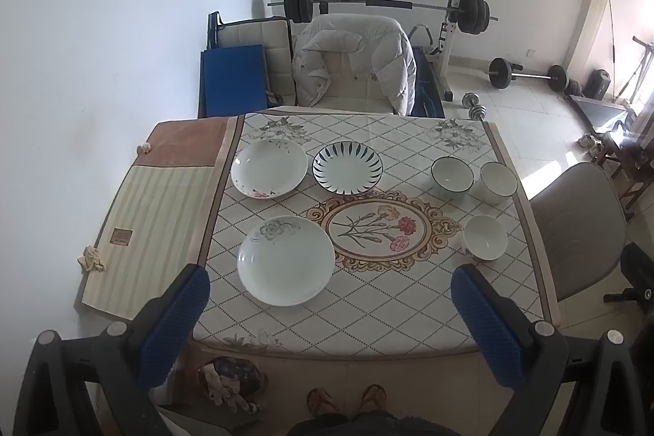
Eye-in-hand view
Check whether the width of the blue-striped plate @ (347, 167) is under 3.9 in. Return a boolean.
false
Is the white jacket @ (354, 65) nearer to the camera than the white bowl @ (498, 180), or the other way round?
The white bowl is closer.
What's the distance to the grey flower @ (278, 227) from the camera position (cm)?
About 69.3 cm.
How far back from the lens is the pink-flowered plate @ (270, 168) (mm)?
Somewhere near 815 mm.
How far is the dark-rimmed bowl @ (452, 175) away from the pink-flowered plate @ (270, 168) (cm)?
51.4 cm or so.
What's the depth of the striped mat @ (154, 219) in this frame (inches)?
Roughly 28.2 in.
